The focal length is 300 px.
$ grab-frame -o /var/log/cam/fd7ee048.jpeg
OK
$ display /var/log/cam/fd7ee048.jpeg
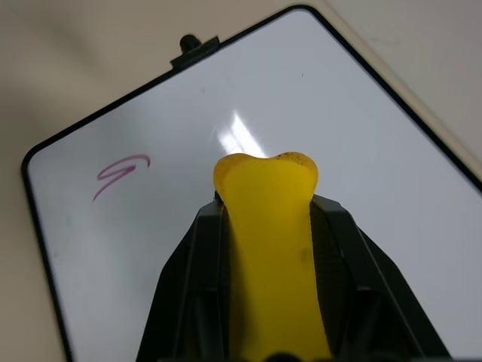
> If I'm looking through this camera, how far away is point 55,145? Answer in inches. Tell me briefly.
Roughly 6.8in.
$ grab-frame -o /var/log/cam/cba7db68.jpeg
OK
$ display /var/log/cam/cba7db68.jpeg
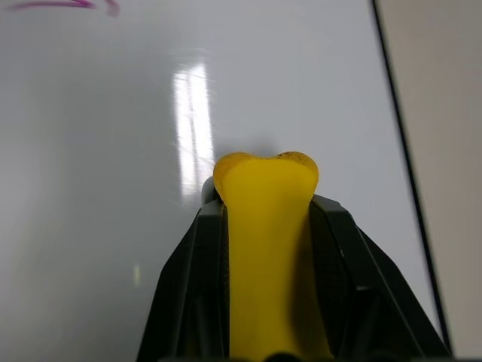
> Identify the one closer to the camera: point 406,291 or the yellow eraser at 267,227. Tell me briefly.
Going with point 406,291.
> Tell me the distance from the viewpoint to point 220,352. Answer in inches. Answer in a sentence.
I'd estimate 2.5in.
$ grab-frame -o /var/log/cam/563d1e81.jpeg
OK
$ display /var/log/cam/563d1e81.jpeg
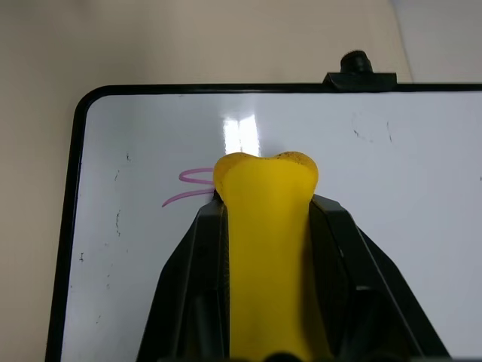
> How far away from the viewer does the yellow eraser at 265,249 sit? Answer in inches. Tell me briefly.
3.4in.
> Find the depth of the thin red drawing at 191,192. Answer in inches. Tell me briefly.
Looks like 4.2in.
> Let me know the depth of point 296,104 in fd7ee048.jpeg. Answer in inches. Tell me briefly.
Depth: 6.3in.
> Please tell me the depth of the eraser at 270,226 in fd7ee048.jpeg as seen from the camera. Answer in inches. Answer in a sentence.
It's roughly 3.5in from the lens.
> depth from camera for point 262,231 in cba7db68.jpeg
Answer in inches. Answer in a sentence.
Its depth is about 3.4in.
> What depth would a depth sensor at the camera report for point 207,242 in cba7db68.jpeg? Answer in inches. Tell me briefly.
2.8in, roughly.
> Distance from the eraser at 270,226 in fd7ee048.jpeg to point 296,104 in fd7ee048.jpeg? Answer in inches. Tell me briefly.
Around 3.7in.
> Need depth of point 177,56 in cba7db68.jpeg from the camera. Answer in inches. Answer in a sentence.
I'd say 4.6in.
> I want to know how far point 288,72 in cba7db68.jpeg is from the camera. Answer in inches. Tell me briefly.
Estimated at 5.0in.
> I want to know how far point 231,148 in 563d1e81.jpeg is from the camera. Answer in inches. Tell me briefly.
4.5in.
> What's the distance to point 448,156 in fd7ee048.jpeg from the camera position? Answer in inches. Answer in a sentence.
The camera is 5.6in from point 448,156 in fd7ee048.jpeg.
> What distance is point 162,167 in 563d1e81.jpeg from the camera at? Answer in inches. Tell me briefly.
Looks like 4.3in.
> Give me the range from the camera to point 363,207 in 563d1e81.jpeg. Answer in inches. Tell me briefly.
Roughly 4.4in from the viewpoint.
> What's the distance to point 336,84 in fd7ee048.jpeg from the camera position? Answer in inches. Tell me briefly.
6.3in.
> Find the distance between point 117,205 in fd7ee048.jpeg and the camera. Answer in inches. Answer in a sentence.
I'd estimate 6.2in.
